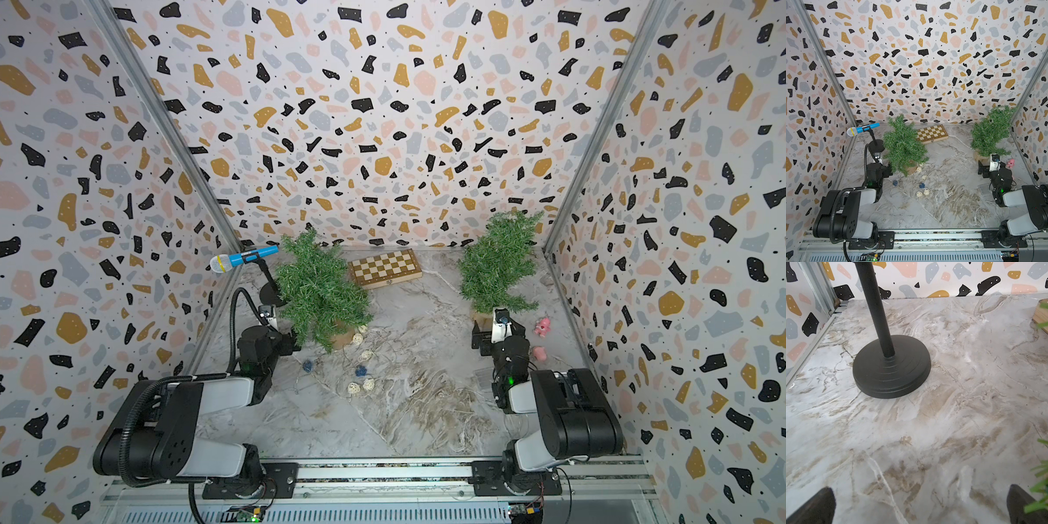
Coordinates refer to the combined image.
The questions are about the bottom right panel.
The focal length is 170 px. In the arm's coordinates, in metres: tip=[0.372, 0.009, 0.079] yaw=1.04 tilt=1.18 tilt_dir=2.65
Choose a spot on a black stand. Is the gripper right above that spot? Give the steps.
Black stand: pixel (890, 367)
Going straight down, the gripper lands at: (928, 516)
Offset right in the image ≈ -0.047 m
Offset up in the image ≈ 0.161 m
Image right, in the arm's axes = (cos(yaw), sin(yaw)) = (cos(1.04), sin(1.04)) = (0.506, 0.862)
Image up, in the arm's axes = (-sin(yaw), cos(yaw)) = (-0.862, 0.506)
Move = offset right × image right + offset up × image up = -0.047 × (0.506, 0.862) + 0.161 × (-0.862, 0.506) = (-0.163, 0.041) m
New position = tip + move = (0.372, 0.009) + (-0.163, 0.041) = (0.209, 0.050) m
Distance to move = √((-0.163)² + 0.041²) = 0.168 m
Lined up (within 0.02 m)? 0.168 ≥ 0.02, so no
